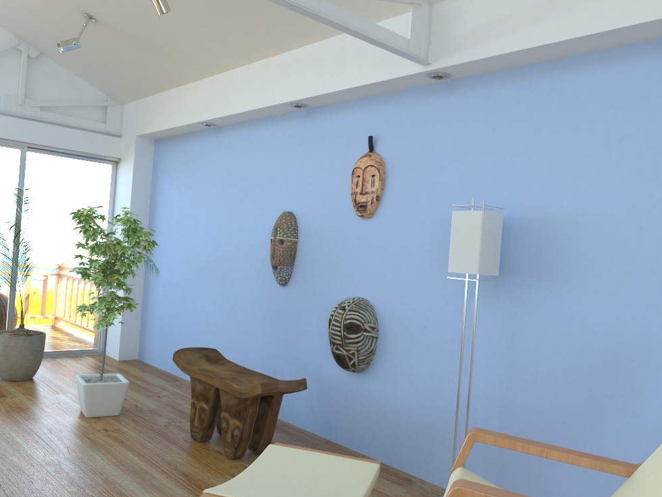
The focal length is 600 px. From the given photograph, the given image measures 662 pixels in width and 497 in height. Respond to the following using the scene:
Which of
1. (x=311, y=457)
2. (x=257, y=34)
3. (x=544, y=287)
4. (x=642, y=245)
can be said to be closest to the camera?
(x=311, y=457)

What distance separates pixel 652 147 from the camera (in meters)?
2.50

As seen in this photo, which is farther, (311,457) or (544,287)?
(544,287)

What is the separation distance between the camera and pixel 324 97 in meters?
3.88

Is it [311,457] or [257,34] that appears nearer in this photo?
[311,457]

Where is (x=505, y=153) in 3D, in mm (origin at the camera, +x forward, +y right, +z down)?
(3016, 881, -477)

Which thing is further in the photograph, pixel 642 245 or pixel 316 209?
pixel 316 209

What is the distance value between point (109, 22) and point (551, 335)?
390 cm

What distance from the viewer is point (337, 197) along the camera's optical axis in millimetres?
3922

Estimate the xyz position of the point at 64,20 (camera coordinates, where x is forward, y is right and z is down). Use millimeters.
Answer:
(4808, -2142, -1833)

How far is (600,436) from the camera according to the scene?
2581 mm

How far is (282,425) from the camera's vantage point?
160 inches

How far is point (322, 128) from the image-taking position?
4075 mm

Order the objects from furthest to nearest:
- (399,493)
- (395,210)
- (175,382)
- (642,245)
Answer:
(175,382) > (395,210) > (399,493) > (642,245)

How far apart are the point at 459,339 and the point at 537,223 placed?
73 centimetres

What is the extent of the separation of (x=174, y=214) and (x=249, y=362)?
1785mm

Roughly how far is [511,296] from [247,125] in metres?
2.68

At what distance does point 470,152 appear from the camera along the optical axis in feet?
10.4

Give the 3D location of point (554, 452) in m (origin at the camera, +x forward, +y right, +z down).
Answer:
(2.03, 0.76, 0.70)

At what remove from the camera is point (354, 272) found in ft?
12.3

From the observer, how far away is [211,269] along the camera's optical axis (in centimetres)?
502

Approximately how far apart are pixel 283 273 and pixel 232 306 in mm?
765

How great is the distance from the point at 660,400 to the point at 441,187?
1.48 metres
